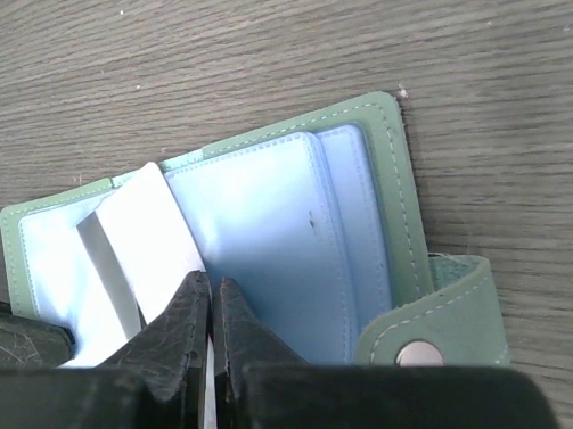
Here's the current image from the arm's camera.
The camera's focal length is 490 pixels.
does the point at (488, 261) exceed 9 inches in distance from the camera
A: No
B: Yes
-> A
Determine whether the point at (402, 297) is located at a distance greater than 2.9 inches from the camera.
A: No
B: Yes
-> B
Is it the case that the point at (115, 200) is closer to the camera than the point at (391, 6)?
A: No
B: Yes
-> A
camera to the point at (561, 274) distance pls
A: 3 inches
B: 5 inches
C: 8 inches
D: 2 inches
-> B
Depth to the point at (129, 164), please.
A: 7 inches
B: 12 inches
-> A
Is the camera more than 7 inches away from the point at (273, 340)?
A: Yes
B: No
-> B
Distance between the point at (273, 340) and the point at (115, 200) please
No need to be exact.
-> 4 inches.
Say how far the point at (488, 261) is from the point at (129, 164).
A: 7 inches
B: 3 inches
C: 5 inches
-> C
